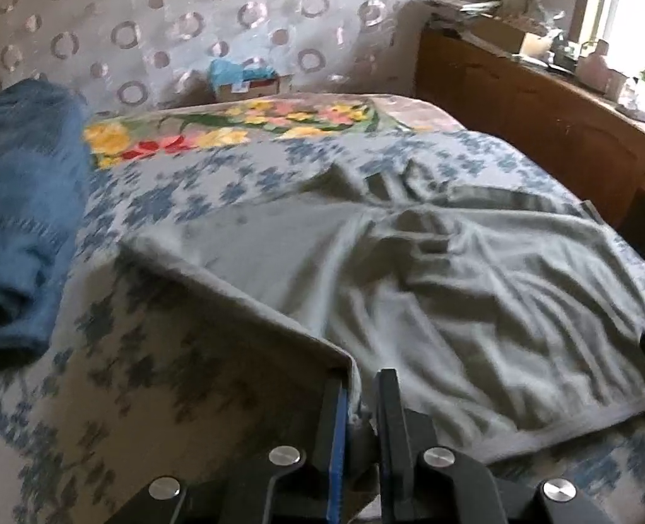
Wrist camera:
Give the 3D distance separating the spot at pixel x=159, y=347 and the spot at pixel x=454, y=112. 194.2 cm
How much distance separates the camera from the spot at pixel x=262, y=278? 25.6 cm
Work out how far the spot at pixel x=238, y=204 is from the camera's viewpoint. 32.4 cm
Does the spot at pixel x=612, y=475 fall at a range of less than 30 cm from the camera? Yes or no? yes
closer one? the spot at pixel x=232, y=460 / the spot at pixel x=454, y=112 the spot at pixel x=232, y=460
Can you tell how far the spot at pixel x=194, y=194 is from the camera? 33.6 cm
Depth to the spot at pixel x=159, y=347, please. 21.3 cm
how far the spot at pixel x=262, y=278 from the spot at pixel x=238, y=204 9.5 cm
